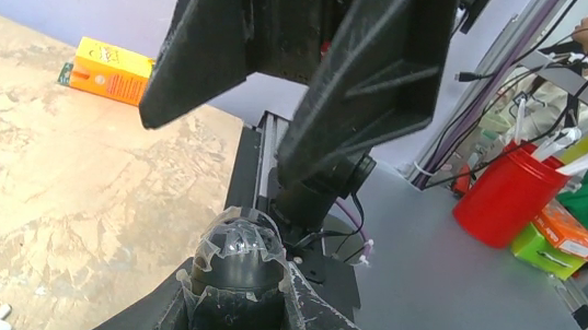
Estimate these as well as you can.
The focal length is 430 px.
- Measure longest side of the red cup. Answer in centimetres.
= 15.0
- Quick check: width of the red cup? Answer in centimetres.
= 10.0
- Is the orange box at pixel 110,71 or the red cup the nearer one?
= orange box
